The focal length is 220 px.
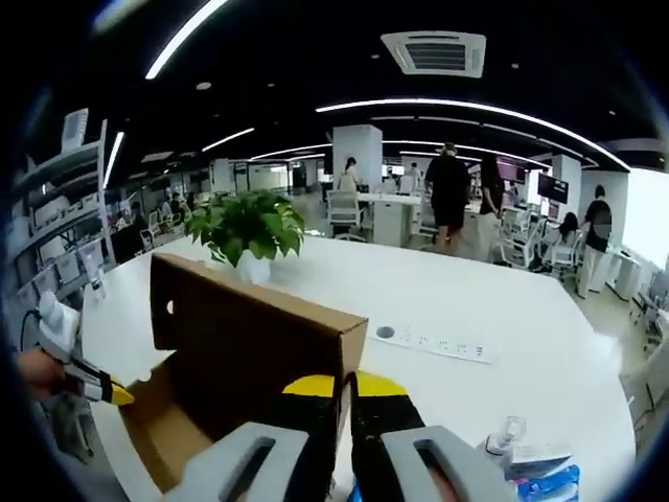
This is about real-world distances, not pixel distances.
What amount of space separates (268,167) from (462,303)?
18.754 feet

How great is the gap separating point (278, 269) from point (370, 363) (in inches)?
20.62

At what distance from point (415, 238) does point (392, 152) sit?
3253 mm

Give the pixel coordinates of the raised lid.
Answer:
(251, 345)

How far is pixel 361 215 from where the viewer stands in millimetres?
3325

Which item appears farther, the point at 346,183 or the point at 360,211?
the point at 346,183

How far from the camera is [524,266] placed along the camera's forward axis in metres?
1.93

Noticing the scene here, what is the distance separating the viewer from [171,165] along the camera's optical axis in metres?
3.95

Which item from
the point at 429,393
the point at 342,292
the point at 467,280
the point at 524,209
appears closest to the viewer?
the point at 429,393

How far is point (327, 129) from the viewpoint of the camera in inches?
190.43

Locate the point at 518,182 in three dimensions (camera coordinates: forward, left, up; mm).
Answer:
(2233, -2474, 1226)

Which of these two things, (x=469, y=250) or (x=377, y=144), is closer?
(x=469, y=250)

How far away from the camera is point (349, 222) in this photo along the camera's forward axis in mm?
3238

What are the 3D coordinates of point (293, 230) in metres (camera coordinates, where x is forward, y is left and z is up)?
(0.619, 0.148, 0.110)

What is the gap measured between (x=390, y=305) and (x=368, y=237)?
2.85 m

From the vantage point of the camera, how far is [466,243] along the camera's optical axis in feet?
8.29

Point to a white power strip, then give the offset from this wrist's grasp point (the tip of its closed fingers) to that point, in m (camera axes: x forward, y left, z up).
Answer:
[434,342], offset (0.294, -0.178, -0.100)

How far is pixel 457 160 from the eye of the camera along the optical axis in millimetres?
2129

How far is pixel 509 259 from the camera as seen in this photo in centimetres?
212.9
